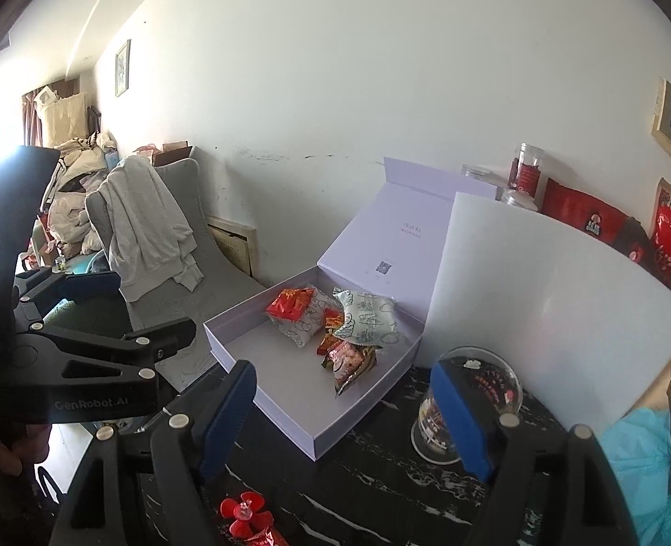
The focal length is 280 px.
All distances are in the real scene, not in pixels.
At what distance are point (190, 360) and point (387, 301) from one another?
620 mm

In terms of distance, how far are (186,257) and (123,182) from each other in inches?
13.60

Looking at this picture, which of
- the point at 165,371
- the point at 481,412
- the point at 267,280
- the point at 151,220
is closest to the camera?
the point at 481,412

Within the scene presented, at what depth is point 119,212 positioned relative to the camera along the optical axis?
649 millimetres

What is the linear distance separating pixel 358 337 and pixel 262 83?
773 mm

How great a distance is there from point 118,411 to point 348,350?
0.274 m

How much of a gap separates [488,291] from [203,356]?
730 mm

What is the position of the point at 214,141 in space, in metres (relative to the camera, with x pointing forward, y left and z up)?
(0.896, 0.447, 0.490)

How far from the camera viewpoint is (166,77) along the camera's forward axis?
89.5 centimetres

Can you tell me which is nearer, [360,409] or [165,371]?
[360,409]

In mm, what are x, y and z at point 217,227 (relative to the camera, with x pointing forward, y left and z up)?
(1076, 482, 188)

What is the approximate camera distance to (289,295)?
1.331ft

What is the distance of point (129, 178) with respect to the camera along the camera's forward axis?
0.680 metres

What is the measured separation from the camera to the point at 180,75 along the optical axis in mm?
843

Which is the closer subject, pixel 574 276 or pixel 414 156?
pixel 574 276

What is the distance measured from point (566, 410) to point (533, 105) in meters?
0.533

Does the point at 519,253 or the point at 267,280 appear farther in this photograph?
the point at 267,280

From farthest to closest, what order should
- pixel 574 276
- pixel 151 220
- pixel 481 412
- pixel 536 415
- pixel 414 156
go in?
pixel 151 220 > pixel 414 156 > pixel 536 415 > pixel 574 276 > pixel 481 412

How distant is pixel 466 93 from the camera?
440mm

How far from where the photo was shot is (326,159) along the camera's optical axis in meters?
0.696

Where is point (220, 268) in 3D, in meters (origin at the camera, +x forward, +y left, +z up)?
(0.976, 0.421, 0.021)

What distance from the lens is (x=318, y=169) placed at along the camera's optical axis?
0.720 metres

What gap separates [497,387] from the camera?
24.4 centimetres
